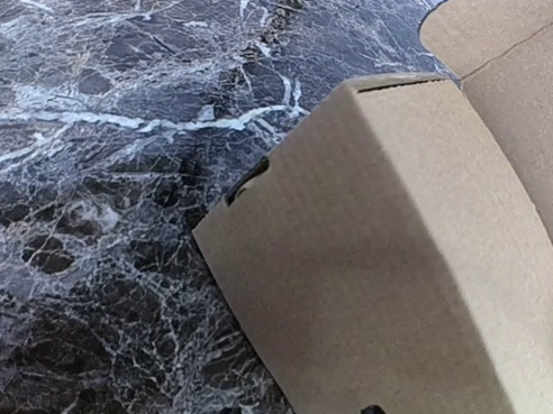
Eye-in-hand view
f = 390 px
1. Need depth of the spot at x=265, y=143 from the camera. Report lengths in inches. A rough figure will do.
I'd say 8 inches.
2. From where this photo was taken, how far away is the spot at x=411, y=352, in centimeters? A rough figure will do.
The camera is 10 centimeters from the spot at x=411, y=352.
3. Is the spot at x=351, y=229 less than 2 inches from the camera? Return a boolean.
False
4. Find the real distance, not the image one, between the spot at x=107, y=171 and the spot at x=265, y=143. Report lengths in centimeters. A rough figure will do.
Estimated: 9 centimeters.
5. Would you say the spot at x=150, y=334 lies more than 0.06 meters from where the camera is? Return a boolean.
True
